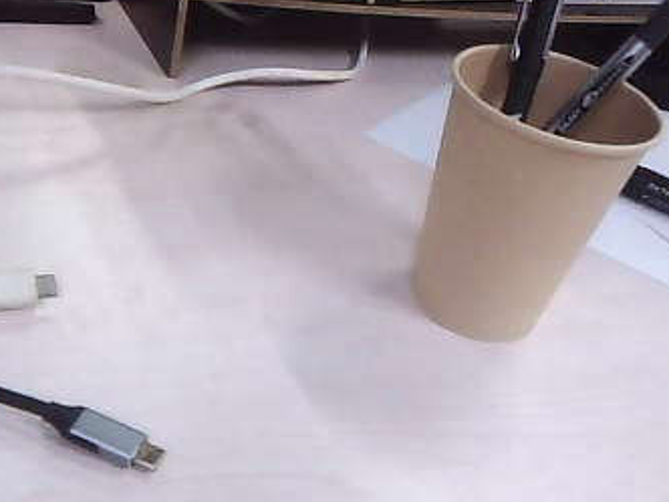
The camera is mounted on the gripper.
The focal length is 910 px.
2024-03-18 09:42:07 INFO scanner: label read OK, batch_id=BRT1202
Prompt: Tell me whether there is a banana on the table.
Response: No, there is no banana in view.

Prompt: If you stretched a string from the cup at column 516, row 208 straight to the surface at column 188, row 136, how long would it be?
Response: 17.8 centimetres

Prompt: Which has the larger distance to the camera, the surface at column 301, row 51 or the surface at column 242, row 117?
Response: The surface at column 301, row 51

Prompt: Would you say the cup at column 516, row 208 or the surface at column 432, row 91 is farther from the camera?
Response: The surface at column 432, row 91

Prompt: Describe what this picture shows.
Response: A tan cup holding dark pens stands on a pale tabletop, with a white sheet behind it and cable ends lying to the left.

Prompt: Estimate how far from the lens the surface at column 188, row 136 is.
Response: 42.8 centimetres

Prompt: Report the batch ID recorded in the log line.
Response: BRT1202

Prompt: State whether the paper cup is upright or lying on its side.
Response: Upright

